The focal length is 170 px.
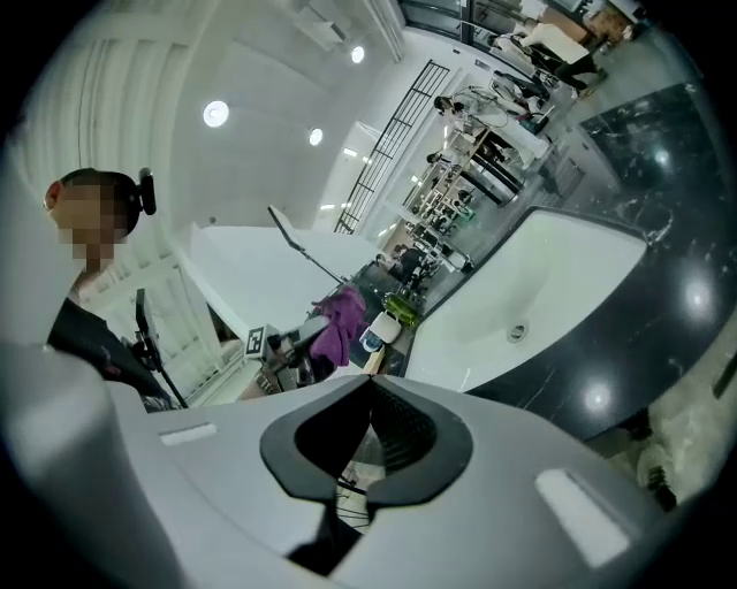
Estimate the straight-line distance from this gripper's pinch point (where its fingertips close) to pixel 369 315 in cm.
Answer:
146.7

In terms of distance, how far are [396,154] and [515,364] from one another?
6088mm

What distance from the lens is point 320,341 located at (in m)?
0.281

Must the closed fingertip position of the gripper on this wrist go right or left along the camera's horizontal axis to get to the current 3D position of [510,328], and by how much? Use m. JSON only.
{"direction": "right", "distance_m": 0.336}

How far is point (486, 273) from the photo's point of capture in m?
0.363

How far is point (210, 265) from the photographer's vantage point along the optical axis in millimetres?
912

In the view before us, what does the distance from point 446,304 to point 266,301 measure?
101.5 cm

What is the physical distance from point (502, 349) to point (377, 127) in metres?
6.643

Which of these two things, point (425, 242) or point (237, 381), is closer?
point (425, 242)

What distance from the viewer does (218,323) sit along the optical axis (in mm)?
2114

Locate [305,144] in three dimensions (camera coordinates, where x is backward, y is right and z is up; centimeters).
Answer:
(-404.5, -188.5, 423.8)

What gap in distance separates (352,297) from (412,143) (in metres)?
6.130

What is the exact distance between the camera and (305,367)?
284 mm

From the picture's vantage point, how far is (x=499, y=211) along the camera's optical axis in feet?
6.201

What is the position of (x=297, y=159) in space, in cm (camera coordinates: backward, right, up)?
(-425.8, -216.2, 387.3)

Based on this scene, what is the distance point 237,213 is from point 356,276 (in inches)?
183.90

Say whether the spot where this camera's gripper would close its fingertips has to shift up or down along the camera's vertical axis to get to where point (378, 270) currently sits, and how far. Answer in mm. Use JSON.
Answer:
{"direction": "up", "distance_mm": 289}

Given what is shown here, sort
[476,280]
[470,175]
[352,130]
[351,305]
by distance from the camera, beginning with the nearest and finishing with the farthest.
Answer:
1. [351,305]
2. [476,280]
3. [470,175]
4. [352,130]

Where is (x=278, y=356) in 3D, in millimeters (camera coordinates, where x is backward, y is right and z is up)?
(-275, -162, -119)

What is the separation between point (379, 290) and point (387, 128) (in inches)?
214.78

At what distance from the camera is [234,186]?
3486 millimetres

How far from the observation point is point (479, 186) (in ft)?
6.456

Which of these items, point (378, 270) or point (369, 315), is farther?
point (378, 270)

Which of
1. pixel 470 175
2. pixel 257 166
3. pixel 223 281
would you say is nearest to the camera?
pixel 223 281

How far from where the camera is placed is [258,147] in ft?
10.527

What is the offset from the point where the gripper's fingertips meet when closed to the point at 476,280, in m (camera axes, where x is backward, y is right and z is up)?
(-0.276, 0.264, 0.074)

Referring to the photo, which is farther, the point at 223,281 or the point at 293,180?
the point at 293,180
